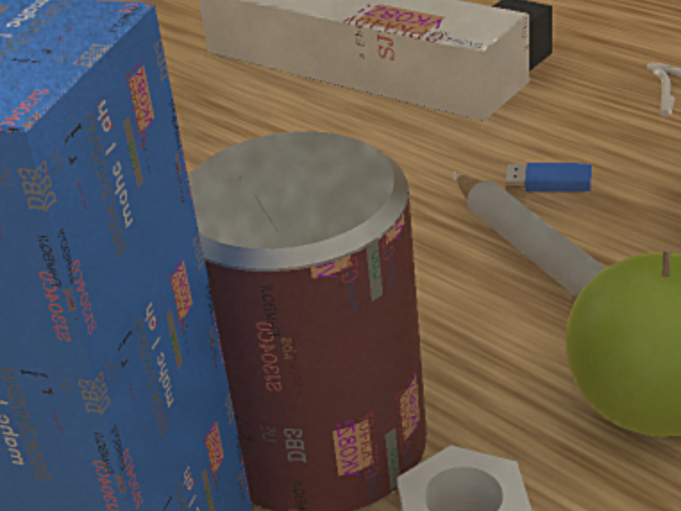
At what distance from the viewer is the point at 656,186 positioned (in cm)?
54.4

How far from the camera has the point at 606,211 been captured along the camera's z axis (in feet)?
1.74

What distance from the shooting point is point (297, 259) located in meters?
0.34

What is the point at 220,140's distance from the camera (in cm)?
61.6

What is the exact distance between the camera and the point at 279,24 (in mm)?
653

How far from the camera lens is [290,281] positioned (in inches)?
13.41

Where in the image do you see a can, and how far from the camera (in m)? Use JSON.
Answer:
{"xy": [315, 317], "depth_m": 0.349}

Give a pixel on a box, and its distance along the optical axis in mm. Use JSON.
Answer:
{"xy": [369, 38], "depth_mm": 620}

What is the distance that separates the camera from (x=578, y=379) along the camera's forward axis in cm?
40.8

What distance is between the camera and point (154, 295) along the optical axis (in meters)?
0.31
